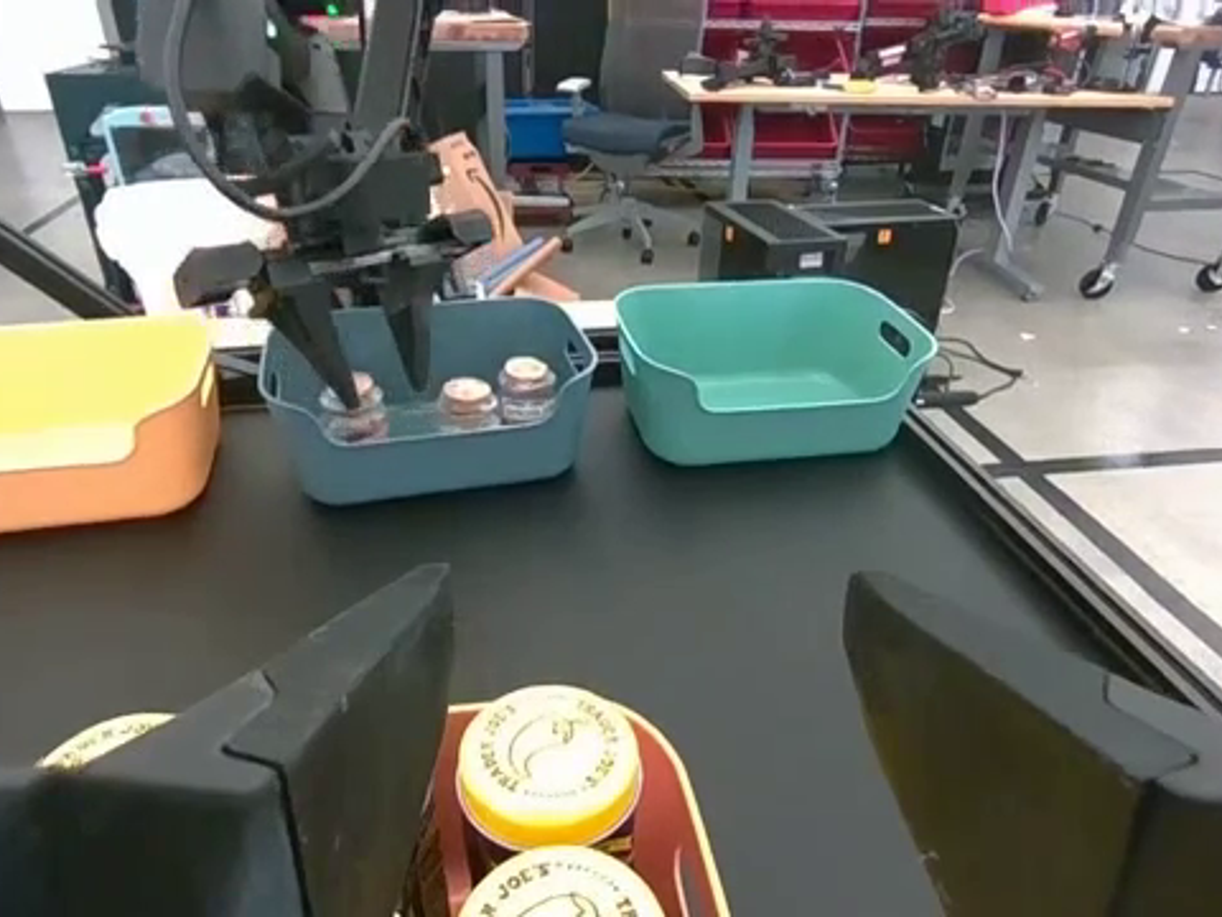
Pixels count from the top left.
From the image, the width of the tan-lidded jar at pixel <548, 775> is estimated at 48 mm.
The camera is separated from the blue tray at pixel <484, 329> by 590 mm.
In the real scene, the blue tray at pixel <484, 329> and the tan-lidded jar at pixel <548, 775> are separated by 419 mm, point to point.
